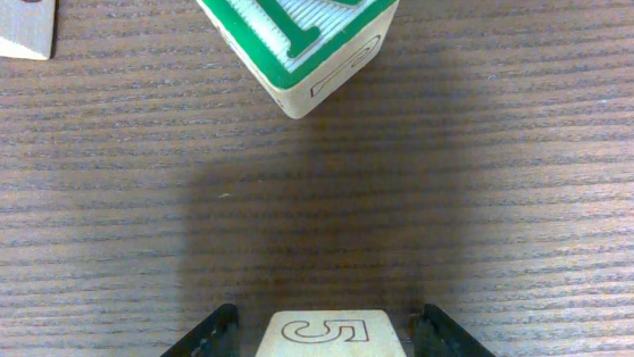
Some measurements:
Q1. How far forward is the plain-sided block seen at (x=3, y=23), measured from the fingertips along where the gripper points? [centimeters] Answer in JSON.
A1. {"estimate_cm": 2}

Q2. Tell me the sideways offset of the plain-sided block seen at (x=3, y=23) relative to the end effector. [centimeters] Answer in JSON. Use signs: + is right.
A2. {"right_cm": -7}

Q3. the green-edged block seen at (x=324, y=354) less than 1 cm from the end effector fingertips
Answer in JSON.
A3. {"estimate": false}

